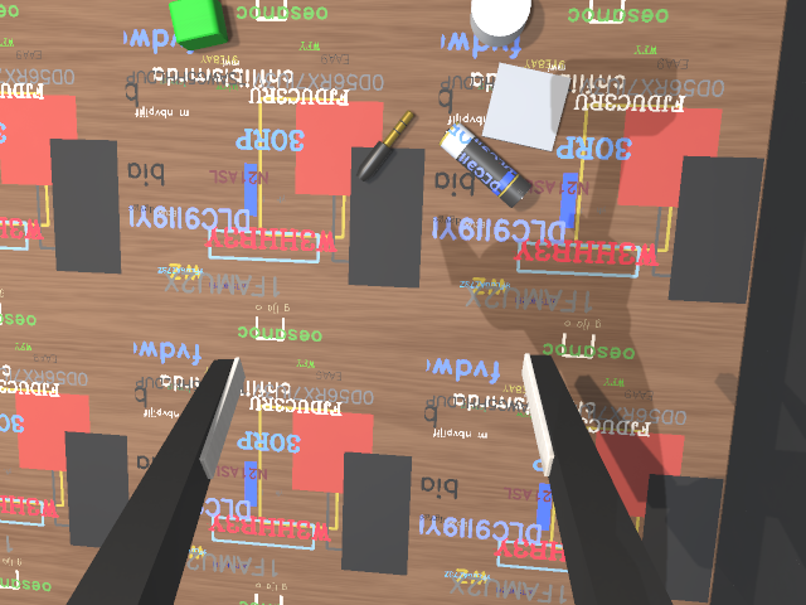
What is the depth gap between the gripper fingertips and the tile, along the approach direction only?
0.283 m

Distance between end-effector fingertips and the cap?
0.304 m

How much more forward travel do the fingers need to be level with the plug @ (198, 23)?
0.312 m

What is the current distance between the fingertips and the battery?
0.261 m

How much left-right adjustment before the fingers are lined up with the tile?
right 0.091 m

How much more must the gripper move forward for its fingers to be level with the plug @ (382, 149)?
0.268 m

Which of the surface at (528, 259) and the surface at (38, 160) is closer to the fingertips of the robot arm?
the surface at (528, 259)

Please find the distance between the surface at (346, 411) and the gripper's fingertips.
0.293 m

